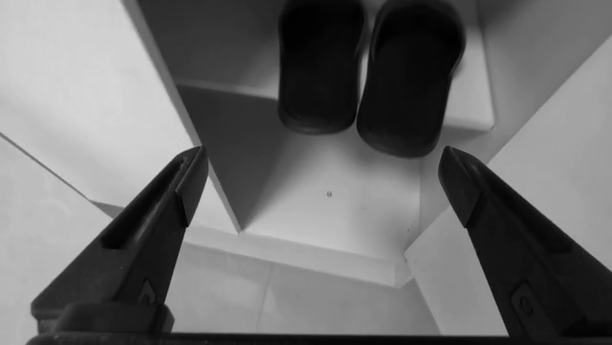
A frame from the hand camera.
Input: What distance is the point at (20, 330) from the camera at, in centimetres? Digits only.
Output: 45.4
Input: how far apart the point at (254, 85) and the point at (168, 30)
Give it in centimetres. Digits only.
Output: 13.0
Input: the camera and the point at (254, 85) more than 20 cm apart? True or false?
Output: True
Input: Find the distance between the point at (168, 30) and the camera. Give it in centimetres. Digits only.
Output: 33.8
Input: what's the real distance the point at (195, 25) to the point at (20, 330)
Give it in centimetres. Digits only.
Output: 50.3
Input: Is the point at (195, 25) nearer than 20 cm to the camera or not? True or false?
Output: False
